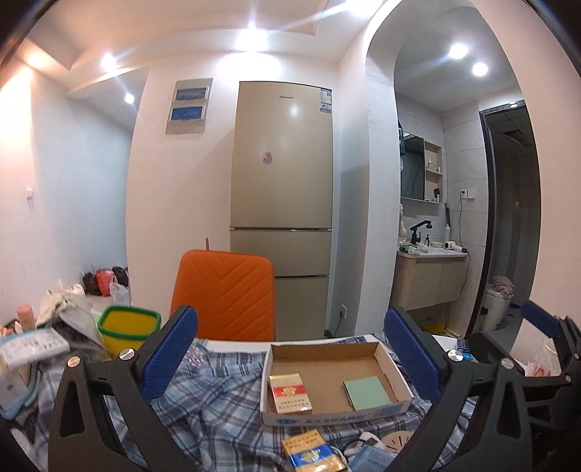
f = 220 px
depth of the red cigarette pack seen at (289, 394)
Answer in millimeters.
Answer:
approx. 297 millimeters
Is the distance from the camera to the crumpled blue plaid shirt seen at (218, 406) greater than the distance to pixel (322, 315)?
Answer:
no
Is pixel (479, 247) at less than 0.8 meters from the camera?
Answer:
no
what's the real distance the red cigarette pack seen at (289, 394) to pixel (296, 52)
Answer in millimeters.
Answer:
approx. 2141 millimeters
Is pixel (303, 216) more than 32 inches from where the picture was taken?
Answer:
yes
